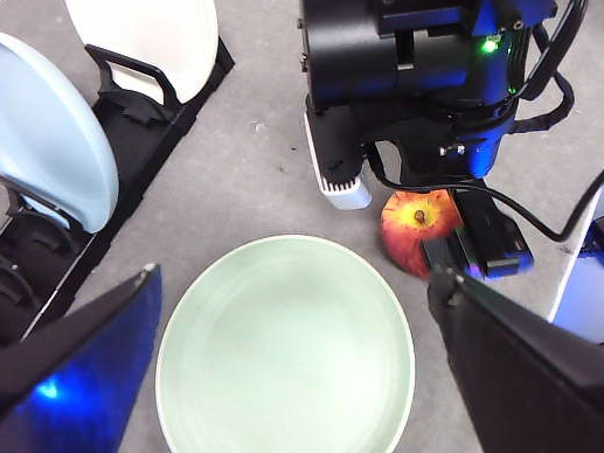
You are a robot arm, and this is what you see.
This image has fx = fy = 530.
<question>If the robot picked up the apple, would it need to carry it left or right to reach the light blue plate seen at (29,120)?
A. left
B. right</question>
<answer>A.</answer>
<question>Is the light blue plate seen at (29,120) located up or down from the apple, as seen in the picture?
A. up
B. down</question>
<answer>A.</answer>
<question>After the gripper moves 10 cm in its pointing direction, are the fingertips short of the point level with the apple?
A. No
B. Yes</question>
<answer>B.</answer>
